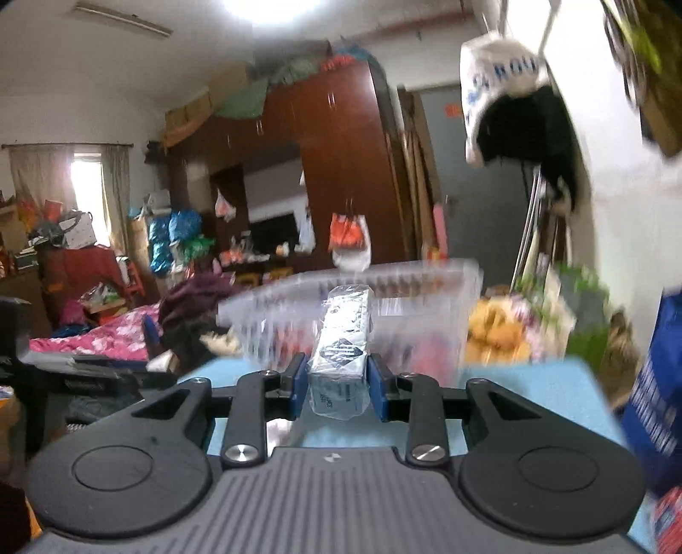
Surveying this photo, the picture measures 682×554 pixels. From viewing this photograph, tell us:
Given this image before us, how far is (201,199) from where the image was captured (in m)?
3.286

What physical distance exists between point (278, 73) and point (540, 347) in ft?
9.976

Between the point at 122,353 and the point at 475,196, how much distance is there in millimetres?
2724

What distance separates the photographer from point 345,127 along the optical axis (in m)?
2.436

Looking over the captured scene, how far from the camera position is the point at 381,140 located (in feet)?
7.709

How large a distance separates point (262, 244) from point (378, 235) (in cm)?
137.5

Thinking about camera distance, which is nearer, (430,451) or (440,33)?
(430,451)

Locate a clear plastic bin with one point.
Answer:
(405, 307)

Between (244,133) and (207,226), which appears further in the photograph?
(207,226)

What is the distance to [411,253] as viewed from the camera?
2.596 meters

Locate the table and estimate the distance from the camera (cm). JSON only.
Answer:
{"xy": [533, 383], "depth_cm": 29.4}

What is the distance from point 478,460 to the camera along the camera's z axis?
5.1 cm

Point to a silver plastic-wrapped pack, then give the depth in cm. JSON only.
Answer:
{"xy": [344, 341], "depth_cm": 13.8}

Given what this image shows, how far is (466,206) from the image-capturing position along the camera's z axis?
2.499 metres

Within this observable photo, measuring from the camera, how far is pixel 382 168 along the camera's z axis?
7.885 feet

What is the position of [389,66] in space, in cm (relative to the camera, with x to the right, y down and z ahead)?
(52.6, -218.6, 263.5)

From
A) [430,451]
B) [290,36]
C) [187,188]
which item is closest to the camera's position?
[430,451]

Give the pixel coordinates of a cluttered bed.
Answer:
(106, 333)

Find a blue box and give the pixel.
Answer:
[656, 409]

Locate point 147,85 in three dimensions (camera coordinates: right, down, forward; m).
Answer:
(-2.350, -2.459, 2.837)

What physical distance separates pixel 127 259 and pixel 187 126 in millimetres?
1717

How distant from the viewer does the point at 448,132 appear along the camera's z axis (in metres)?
2.395
